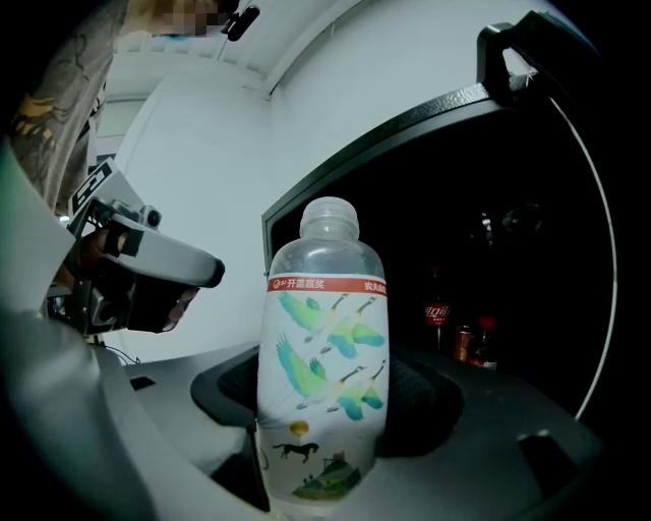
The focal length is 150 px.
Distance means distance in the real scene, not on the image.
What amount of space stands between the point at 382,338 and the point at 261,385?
7.1cm

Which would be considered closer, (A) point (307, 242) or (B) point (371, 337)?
(B) point (371, 337)

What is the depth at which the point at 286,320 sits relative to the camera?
0.238 feet

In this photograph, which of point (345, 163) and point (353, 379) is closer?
point (353, 379)

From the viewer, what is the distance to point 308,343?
67 millimetres

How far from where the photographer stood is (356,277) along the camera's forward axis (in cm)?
7.8

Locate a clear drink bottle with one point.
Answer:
(323,356)

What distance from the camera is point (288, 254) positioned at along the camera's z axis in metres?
0.089

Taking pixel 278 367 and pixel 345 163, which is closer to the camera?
pixel 278 367

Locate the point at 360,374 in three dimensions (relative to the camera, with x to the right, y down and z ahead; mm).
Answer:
(16, 53, 61)

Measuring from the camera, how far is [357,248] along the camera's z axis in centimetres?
8.9

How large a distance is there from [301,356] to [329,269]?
0.045m

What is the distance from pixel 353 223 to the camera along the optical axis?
108mm

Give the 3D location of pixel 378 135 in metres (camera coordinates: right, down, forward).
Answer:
(0.046, -0.109, 0.108)

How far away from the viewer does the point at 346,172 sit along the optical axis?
13.4cm

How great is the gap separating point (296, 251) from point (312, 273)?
18 millimetres

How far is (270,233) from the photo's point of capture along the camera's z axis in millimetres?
243

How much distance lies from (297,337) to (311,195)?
154 mm
